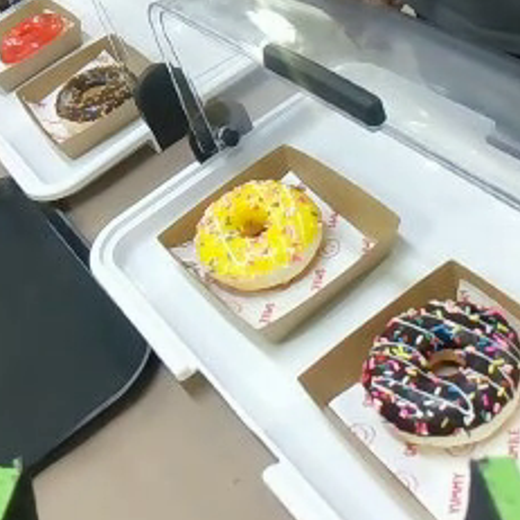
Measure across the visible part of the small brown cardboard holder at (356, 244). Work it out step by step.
Actual size ≈ 13.2 cm
Edge pixels: (211, 298), (347, 180)
Size in pixels = √((347 - 211)² + (298 - 180)²) = 180 px
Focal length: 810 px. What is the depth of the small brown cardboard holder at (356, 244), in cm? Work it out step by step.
Depth = focal length × actual size / size in pixels = 810 × 13.2 / 180 = 59.4 cm
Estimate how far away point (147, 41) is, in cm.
67.8
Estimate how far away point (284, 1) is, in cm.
52.2
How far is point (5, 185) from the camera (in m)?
0.80
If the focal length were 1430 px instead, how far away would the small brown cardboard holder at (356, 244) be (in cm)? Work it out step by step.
Depth = focal length × actual size / size in pixels = 1430 × 13.2 / 180 = 104.9 cm
